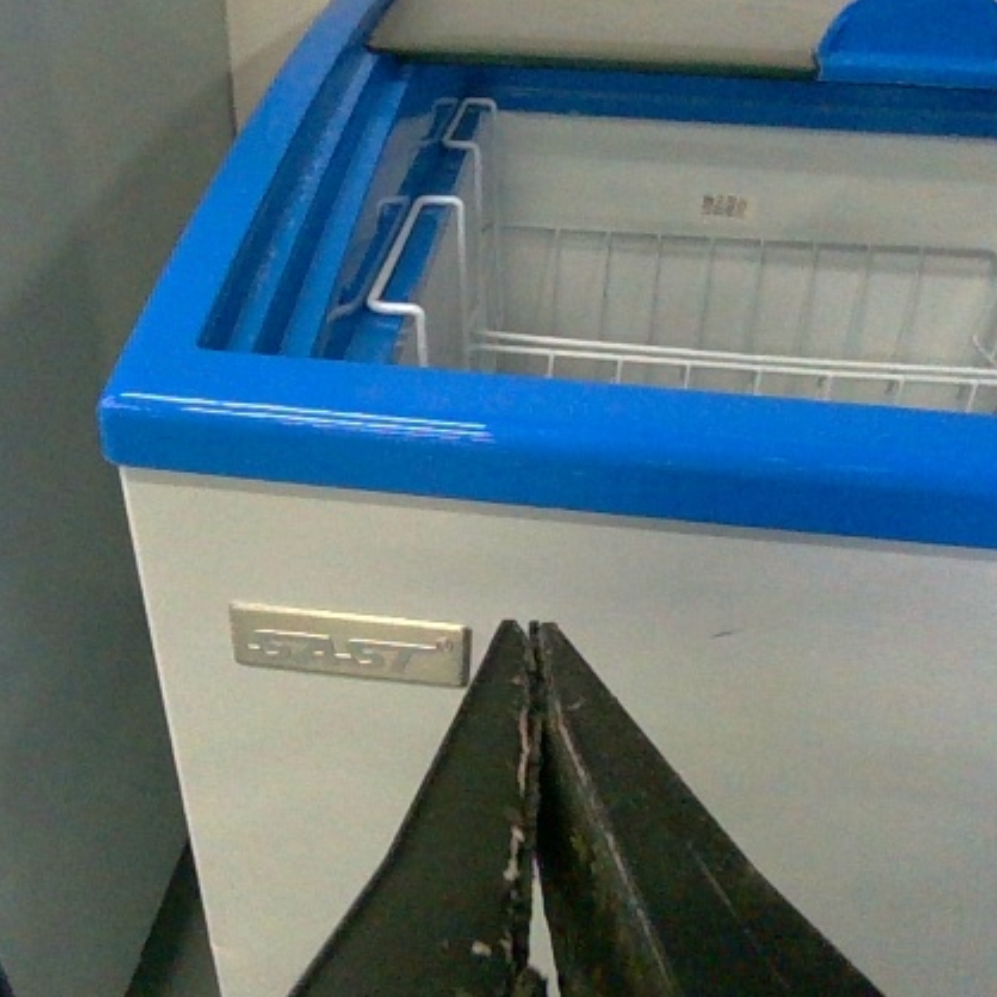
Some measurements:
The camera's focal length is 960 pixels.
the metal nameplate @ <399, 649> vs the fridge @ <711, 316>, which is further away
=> The fridge
